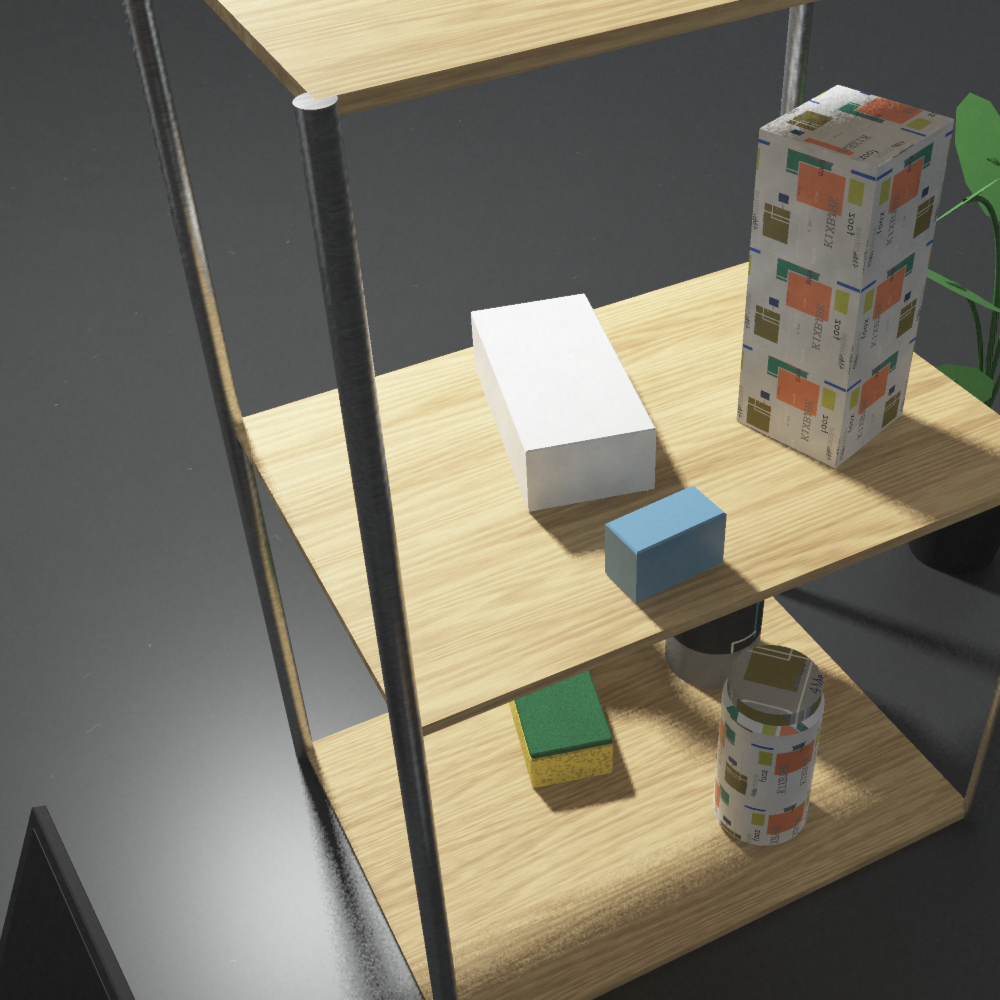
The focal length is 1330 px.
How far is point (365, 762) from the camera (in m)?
1.03
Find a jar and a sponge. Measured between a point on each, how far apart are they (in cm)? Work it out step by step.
Jar: pixel (767, 744), depth ≈ 87.5 cm
Sponge: pixel (563, 732), depth ≈ 98.8 cm
Difference across the image ≈ 12.9 cm
Depth difference = 98.8 - 87.5 = 11.3 cm
Distance = sqrt(difference across the image^2 + depth difference^2) = sqrt(12.9^2 + 11.3^2) = 17.1 cm
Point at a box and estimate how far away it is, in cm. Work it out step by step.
Pixel: (562, 403)
Opposite edges: (496, 425), (627, 376)
Size in pixels = sqrt((627 - 496)^2 + (425 - 376)^2) = 140 px
Physical size ≈ 8.3 cm
Distance from the camera = focal length * physical size / size in pixels = 1330 * 8.3 / 140 = 78.9 cm
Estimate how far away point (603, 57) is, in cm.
209.7
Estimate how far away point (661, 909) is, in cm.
91.6
